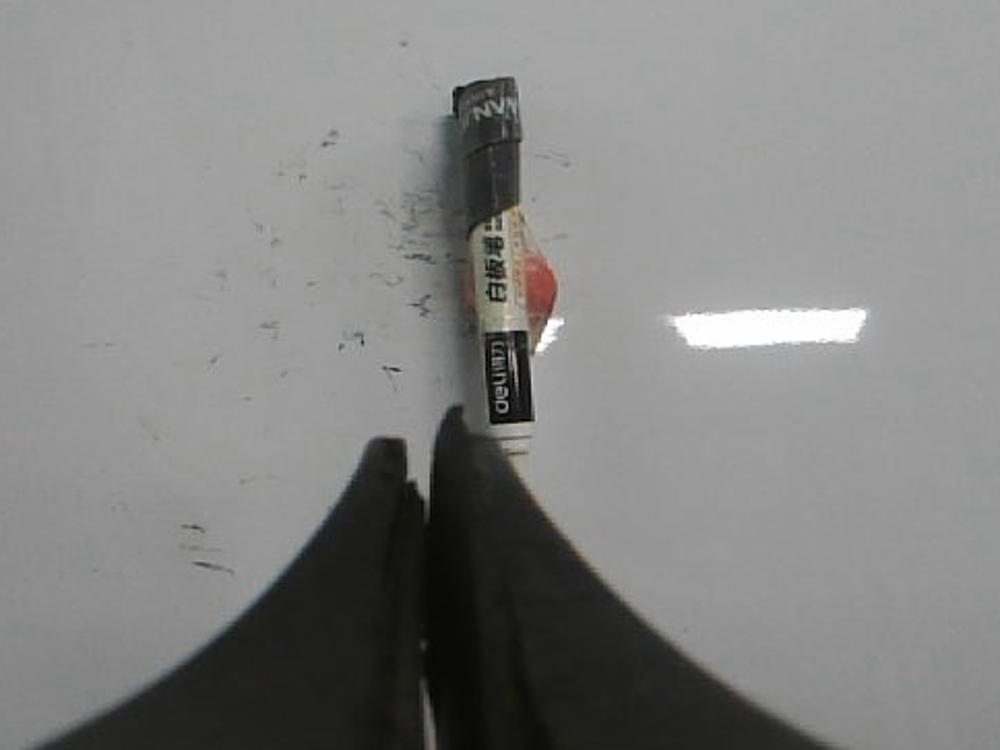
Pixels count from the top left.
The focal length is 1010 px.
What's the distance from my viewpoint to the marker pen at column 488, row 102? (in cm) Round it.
31

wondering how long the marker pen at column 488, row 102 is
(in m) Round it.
0.12

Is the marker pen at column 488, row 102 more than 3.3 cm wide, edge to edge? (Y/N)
N

